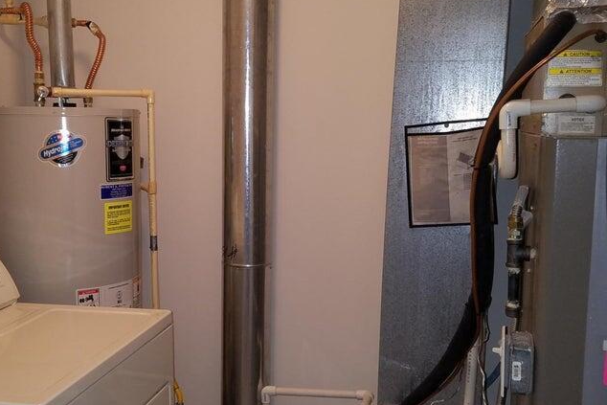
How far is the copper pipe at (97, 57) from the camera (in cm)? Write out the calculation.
Edges: (77, 18), (91, 89)
Actual size ≈ 24.8 cm
Size in the image = √((91 − 77)² + (89 − 18)²) = 72 px
Focal length ≈ 740 px
Distance from the camera = focal length × actual size ÷ size in the image = 740 × 24.8 ÷ 72 = 254.9 cm
